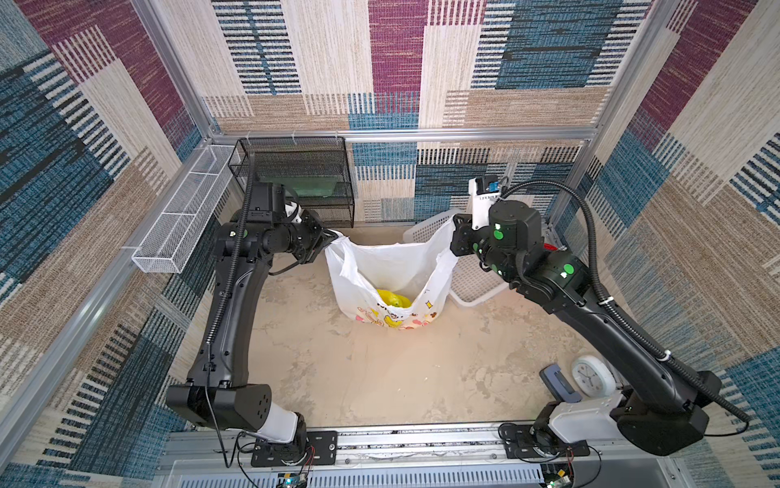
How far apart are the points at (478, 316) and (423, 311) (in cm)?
24.6
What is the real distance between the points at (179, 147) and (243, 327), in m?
0.665
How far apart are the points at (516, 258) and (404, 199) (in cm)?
77.2
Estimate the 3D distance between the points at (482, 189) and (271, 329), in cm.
76.9
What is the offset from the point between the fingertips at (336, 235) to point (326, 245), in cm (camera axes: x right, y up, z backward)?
-1.2, -2.3, 5.3
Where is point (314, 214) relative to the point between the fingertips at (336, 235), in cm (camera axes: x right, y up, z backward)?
-2.9, 3.8, 8.5
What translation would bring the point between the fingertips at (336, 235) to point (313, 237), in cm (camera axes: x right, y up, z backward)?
-2.7, -1.0, 9.8
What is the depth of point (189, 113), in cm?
87.6
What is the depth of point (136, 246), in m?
0.649
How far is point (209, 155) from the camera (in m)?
0.918
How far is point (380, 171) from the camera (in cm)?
109.2
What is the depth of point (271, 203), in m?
0.536
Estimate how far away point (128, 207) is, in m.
0.669
